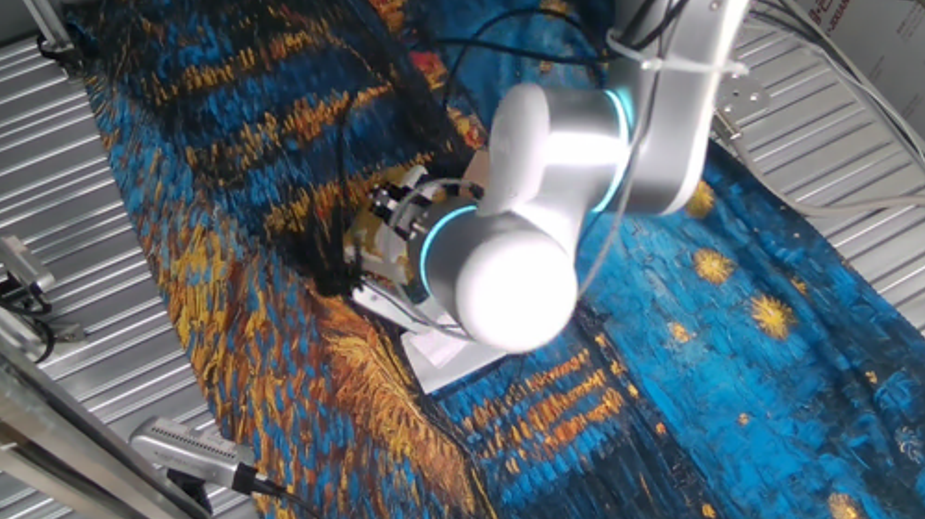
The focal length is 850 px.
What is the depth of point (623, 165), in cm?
65.6
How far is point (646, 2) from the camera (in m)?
0.611
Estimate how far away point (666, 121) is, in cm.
65.0
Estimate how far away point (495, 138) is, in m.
0.662
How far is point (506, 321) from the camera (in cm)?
59.4
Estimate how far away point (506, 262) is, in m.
0.597
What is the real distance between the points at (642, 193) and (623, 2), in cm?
14.7
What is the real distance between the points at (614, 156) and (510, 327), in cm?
15.8
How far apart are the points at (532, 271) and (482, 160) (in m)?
0.134
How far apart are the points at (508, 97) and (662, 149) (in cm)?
12.6
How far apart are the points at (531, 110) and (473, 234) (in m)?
0.106
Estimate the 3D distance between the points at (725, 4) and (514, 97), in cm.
16.4
